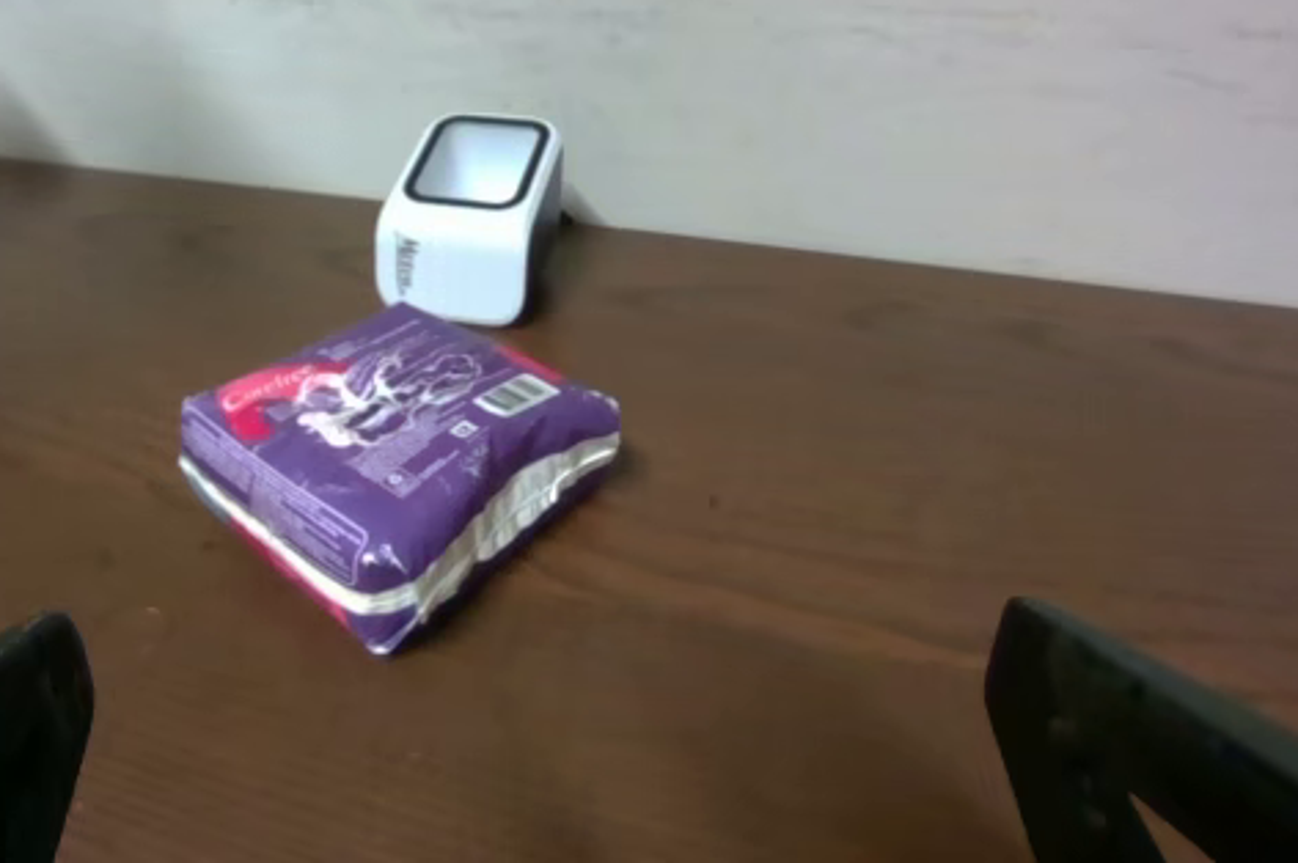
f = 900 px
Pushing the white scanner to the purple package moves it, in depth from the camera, closer
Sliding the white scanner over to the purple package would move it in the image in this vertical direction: down.
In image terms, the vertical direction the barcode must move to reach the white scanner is up.
